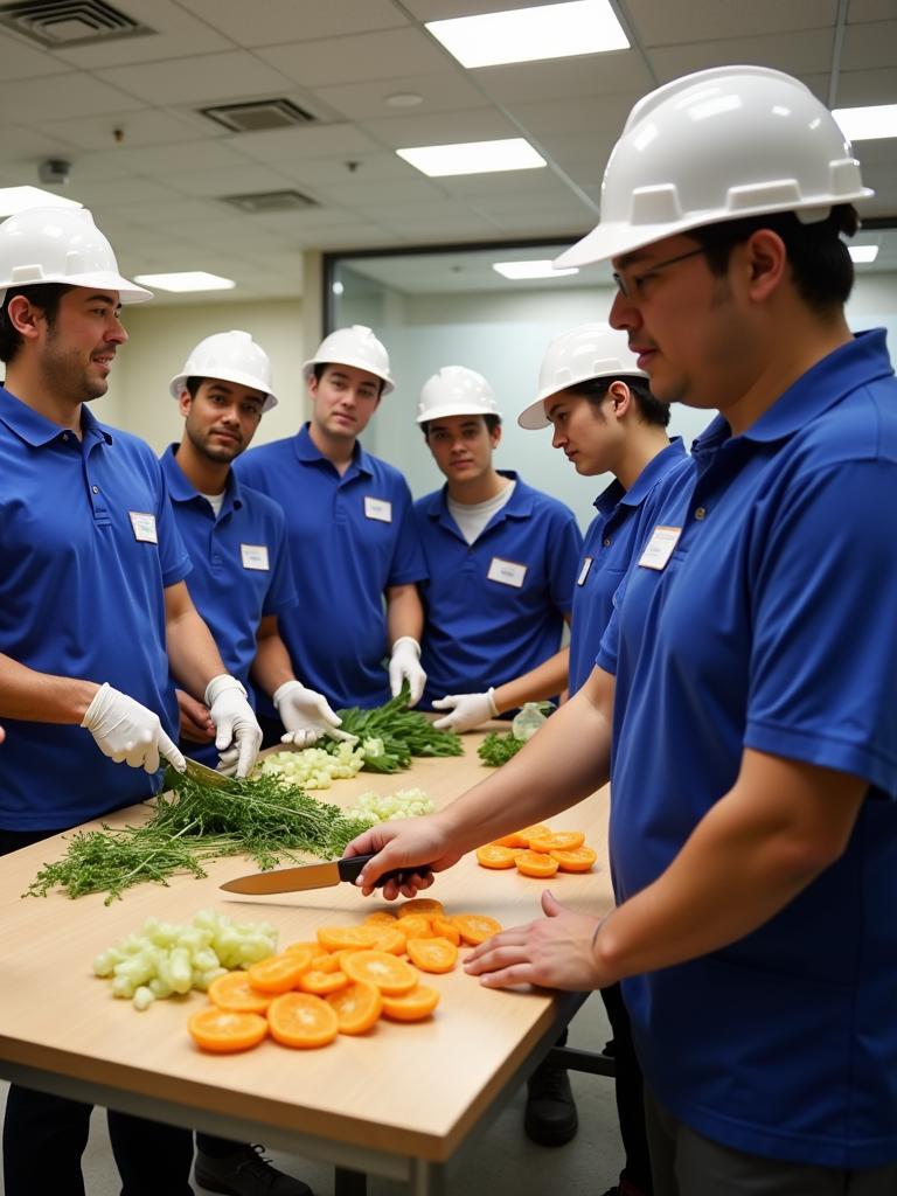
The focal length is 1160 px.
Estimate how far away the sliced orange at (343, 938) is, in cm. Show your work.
Endpoints: (317, 940), (375, 937)
True span ≈ 8.2 cm
Span in the image = √((375 − 317)² + (940 − 937)²) = 58 px
Depth = focal length × true span ÷ span in the image = 1160 × 8.2 ÷ 58 = 164.0 cm
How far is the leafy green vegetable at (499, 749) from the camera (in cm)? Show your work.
Endpoints: (481, 763), (512, 732)
True span ≈ 11.7 cm
Span in the image = √((512 − 481)² + (763 − 732)²) = 44 px
Depth = focal length × true span ÷ span in the image = 1160 × 11.7 ÷ 44 = 308.5 cm
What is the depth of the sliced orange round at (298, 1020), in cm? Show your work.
Endpoints: (266, 1019), (338, 1019)
True span ≈ 8.6 cm
Span in the image = 338 − 266 = 72 px
Depth = focal length × true span ÷ span in the image = 1160 × 8.6 ÷ 72 = 138.6 cm
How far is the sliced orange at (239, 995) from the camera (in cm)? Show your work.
Endpoints: (209, 986), (271, 997)
True span ≈ 7.8 cm
Span in the image = √((271 − 209)² + (997 − 986)²) = 63 px
Depth = focal length × true span ÷ span in the image = 1160 × 7.8 ÷ 63 = 143.6 cm
